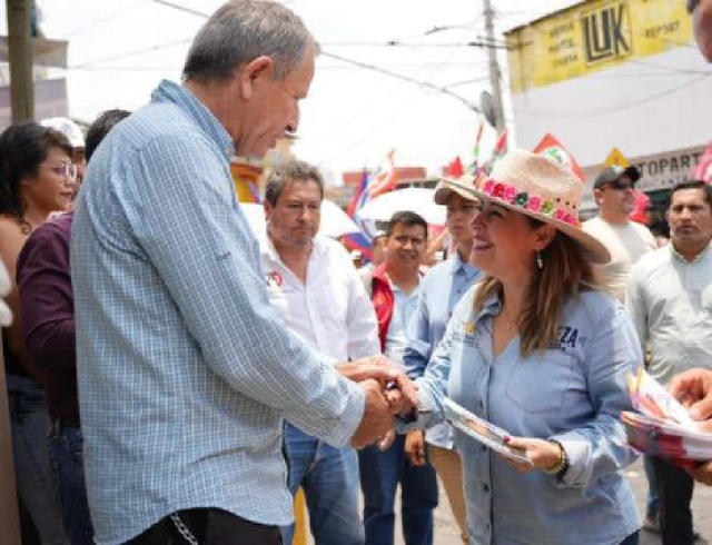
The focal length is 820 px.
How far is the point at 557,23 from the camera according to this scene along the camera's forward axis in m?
21.8

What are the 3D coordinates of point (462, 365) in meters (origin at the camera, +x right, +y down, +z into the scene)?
(0.35, 0.31, 2.74)

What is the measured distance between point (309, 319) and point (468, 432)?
1.68 m

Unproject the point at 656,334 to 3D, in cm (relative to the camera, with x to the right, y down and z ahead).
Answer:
(181, 37, 494)

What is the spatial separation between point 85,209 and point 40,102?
8688mm

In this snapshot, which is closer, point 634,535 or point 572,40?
point 634,535

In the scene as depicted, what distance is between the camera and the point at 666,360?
4883 millimetres

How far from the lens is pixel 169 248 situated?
1720 millimetres

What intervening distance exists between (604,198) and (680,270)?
184 cm

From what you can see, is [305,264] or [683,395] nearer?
[683,395]

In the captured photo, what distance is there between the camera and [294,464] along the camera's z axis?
3.66 metres

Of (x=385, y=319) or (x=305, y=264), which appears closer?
(x=305, y=264)

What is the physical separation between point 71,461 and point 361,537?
1681 mm

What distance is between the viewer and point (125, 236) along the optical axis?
1766mm

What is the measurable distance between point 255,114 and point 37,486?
5.37 feet

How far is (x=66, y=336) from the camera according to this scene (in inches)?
95.5

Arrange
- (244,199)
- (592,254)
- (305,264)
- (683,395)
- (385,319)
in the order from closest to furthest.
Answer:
(683,395) < (592,254) < (305,264) < (385,319) < (244,199)

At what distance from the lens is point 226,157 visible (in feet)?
6.46

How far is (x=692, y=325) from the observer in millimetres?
4797

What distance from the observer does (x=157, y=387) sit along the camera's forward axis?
1.75m

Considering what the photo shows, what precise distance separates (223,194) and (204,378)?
403 mm

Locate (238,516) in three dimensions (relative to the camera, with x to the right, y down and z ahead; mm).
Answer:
(-255, 531, 1787)

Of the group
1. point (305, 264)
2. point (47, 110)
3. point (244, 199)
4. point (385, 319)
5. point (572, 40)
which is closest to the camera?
point (305, 264)
